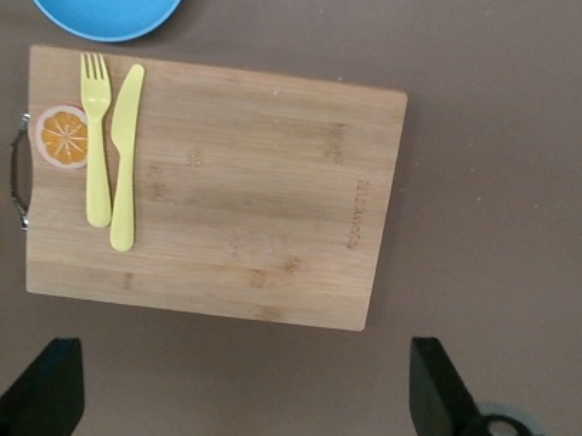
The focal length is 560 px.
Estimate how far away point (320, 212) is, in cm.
50.9
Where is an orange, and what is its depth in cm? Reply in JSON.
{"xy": [63, 125], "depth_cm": 48.6}
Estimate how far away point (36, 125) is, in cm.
48.8
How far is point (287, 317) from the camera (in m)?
0.535
